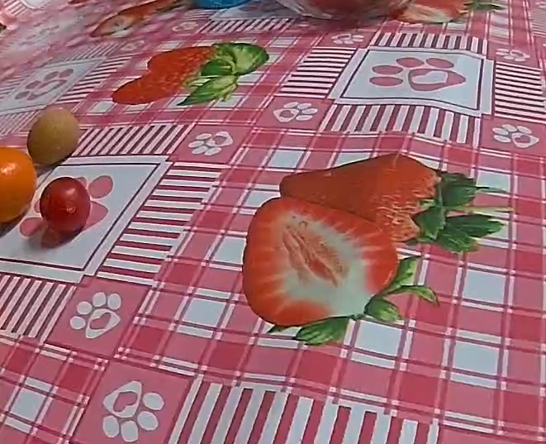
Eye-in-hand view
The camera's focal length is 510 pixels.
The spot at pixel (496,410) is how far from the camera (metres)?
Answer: 0.111 metres
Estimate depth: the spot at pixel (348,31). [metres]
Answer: 0.308 metres
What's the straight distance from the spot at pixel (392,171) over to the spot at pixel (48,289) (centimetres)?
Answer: 13.5 centimetres
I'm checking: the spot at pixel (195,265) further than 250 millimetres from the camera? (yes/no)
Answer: No
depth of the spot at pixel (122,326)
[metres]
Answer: 0.154 metres
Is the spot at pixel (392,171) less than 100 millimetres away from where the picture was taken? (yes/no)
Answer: No
